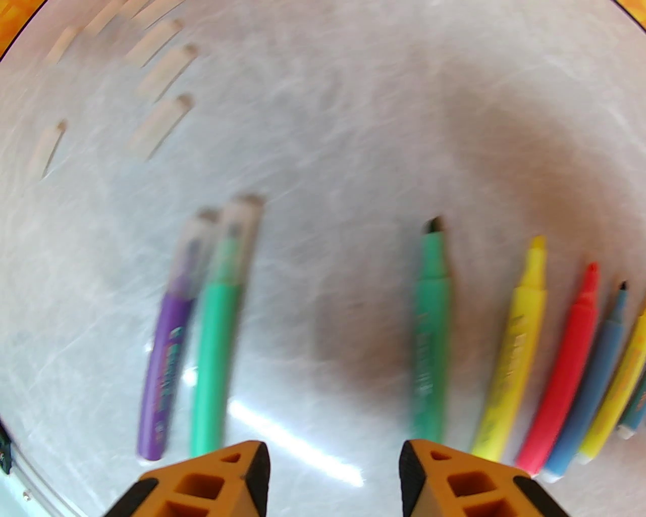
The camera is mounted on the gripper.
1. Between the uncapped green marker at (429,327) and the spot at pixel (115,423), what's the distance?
18.0 cm.
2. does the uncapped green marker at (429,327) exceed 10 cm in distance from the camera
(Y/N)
Y.
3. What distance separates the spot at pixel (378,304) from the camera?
15.1 cm.
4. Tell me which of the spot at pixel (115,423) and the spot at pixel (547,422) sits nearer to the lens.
The spot at pixel (547,422).
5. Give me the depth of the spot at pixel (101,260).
15.7 cm.
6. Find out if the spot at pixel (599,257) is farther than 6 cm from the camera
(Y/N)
Y.
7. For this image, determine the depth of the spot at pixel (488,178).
15.0 cm.
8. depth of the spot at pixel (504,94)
15.1 cm.
